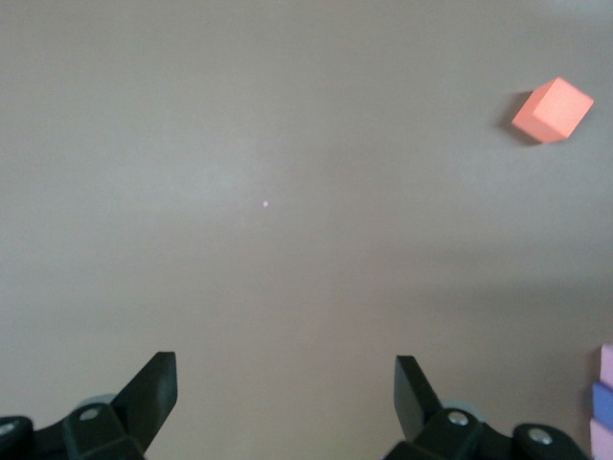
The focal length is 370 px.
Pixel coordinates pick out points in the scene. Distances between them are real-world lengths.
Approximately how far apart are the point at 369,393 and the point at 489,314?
0.787 ft

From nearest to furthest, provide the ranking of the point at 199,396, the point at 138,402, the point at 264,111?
the point at 138,402 → the point at 264,111 → the point at 199,396

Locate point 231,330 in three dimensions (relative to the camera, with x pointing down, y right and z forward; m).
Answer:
(0.163, -0.133, 0.630)

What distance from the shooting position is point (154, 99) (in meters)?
0.607

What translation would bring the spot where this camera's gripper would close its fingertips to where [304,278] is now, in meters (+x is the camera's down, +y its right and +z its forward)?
(0.011, 0.001, 0.453)

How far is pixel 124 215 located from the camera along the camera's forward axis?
623 mm

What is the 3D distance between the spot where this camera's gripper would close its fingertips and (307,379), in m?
0.502

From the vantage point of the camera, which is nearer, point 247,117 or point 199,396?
point 247,117

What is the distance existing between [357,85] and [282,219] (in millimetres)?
247

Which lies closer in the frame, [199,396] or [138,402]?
[138,402]

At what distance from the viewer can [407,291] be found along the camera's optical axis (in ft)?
2.005

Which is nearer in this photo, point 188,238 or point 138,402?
point 138,402

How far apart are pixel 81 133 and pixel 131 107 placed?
0.096 meters

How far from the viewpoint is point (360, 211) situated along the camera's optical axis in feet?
1.985

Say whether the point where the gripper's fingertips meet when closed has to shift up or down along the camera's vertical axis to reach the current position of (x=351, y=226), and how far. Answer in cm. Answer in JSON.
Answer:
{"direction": "up", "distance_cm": 7.4}

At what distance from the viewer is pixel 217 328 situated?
0.631m

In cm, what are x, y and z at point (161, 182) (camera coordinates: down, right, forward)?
(-8.6, -24.7, 61.6)

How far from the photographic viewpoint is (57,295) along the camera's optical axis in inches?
25.19

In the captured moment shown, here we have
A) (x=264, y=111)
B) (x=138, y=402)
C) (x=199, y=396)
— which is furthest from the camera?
(x=199, y=396)

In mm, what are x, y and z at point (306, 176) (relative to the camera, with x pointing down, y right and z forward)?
(-93, -6, 605)

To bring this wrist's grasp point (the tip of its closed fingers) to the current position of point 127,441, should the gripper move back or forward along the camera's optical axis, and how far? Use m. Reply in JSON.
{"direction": "back", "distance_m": 0.078}

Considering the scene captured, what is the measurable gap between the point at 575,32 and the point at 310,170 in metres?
0.460

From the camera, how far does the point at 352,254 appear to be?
0.611 m

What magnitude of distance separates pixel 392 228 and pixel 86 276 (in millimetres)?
526

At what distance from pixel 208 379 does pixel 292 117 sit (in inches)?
18.35

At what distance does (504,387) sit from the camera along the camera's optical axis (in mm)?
616

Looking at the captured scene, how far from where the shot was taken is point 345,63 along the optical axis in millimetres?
589
